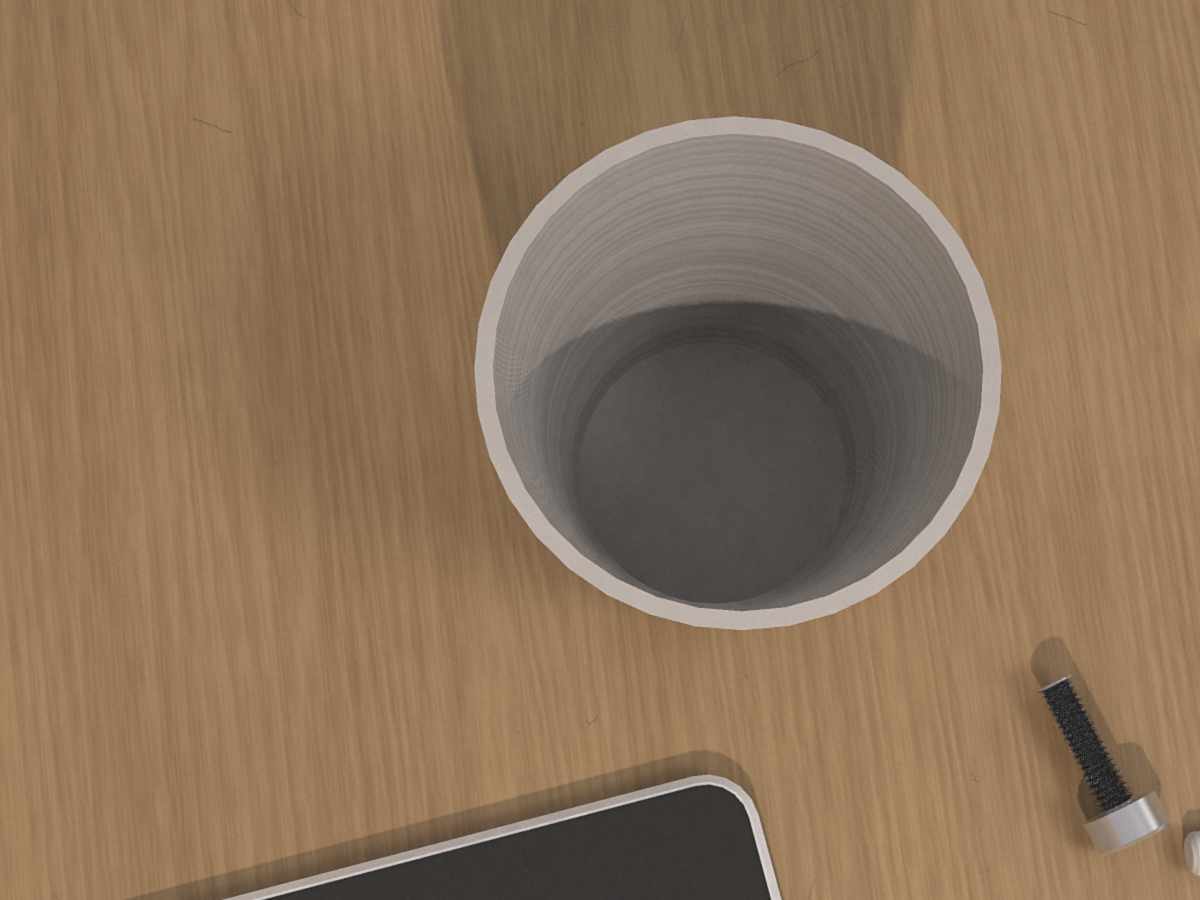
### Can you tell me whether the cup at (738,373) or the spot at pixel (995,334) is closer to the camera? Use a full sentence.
Out of the cup at (738,373) and the spot at pixel (995,334), closest to the camera is the spot at pixel (995,334).

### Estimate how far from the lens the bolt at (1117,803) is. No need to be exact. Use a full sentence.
From the lens, the bolt at (1117,803) is about 43 cm away.

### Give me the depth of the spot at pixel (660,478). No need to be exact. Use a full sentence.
Measured from the camera, the spot at pixel (660,478) is 45 cm away.

